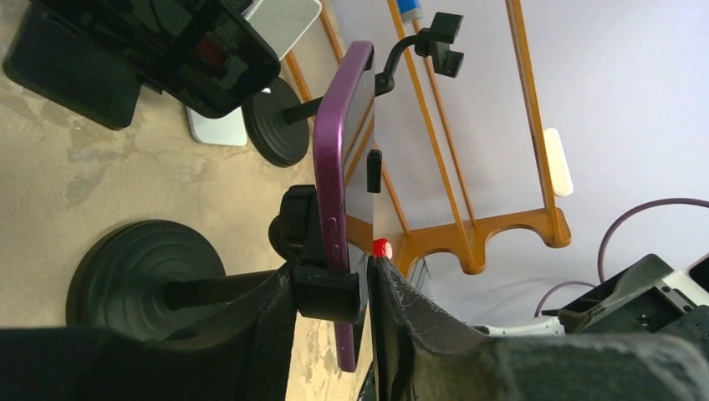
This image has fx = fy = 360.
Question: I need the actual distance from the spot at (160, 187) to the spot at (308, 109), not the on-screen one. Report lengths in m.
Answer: 0.189

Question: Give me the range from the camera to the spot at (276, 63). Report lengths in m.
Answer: 0.261

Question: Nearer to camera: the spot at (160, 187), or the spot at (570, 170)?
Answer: spot at (160, 187)

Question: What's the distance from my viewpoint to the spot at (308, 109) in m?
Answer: 0.409

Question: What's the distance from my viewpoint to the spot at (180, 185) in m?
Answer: 0.294

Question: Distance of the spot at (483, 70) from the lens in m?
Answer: 0.680

